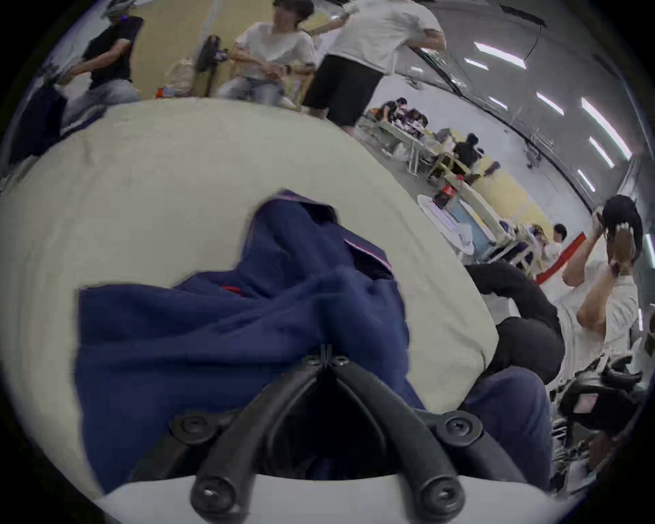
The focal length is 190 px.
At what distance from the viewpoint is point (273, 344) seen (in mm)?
112

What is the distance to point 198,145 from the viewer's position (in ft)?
0.914

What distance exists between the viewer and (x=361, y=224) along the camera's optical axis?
31.8 cm

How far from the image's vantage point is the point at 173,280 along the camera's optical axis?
0.140 metres

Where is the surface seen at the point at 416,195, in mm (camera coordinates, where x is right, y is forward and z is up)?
(1132, 2228, 866)

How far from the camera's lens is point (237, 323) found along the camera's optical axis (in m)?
0.121

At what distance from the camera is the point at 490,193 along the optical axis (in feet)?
10.522

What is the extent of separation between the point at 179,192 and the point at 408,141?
12.550ft

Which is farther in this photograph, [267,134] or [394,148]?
[394,148]

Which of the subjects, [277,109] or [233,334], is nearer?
[233,334]

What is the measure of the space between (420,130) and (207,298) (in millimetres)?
3409

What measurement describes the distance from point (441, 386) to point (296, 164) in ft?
1.488

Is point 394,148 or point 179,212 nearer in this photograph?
point 179,212

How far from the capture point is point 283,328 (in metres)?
0.117

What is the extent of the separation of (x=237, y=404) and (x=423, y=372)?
203 millimetres

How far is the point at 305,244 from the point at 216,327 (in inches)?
3.72

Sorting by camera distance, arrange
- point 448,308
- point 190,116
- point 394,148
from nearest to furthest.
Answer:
1. point 448,308
2. point 190,116
3. point 394,148

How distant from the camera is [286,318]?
11.9 centimetres

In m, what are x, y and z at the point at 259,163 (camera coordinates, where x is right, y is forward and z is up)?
(-0.125, 0.312, 0.184)

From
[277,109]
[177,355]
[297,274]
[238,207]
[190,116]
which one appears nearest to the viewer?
[177,355]

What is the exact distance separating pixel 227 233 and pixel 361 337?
17.7 centimetres

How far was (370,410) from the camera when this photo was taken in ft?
0.181

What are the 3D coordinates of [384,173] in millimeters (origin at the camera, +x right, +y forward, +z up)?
(184, 573, 291)
